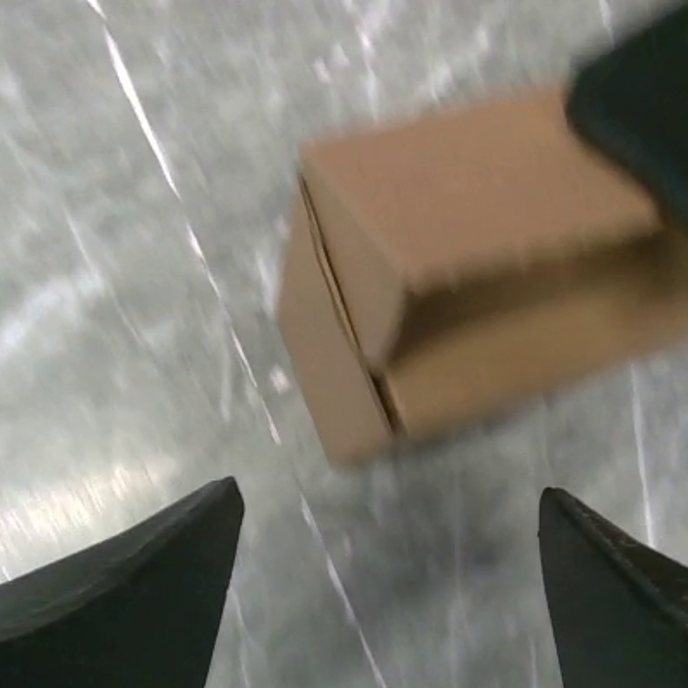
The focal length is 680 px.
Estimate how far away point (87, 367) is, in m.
0.222
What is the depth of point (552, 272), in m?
0.146
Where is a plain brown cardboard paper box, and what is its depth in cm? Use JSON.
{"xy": [476, 263], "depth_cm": 12.1}
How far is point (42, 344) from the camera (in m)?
0.220
